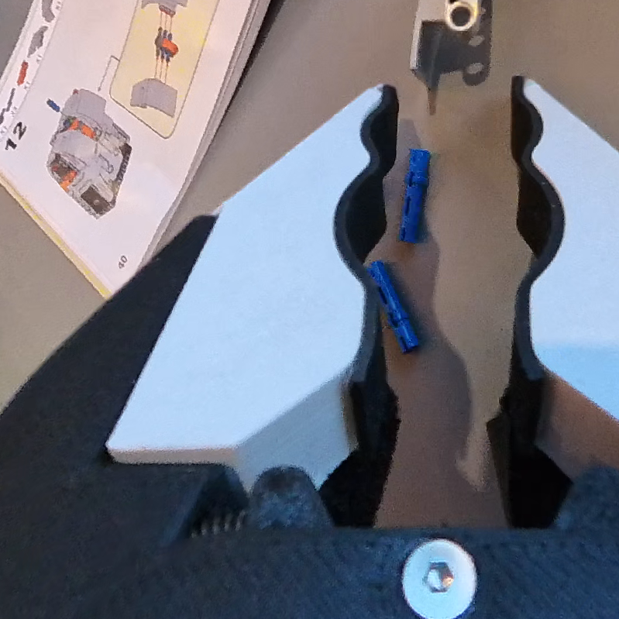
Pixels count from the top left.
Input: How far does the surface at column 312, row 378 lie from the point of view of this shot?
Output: roughly 77 millimetres
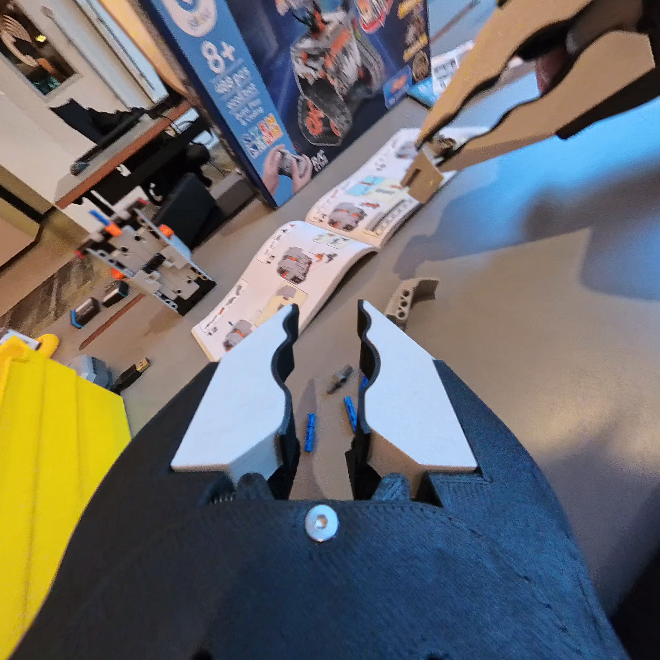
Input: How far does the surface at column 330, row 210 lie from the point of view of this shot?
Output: roughly 313 millimetres
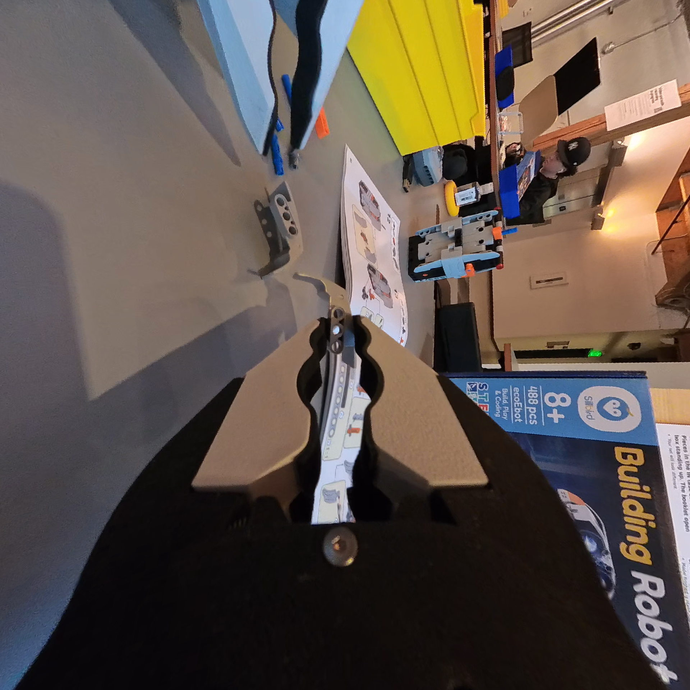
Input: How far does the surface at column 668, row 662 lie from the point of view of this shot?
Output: roughly 213 millimetres
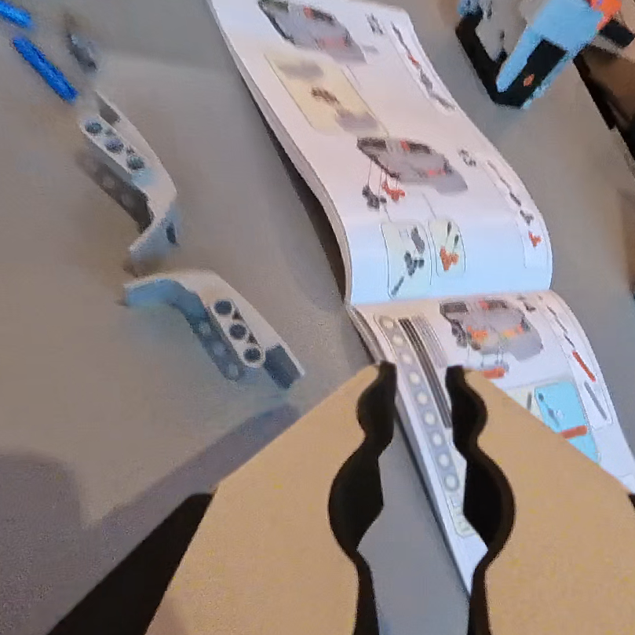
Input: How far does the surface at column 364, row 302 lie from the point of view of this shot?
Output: roughly 251 millimetres
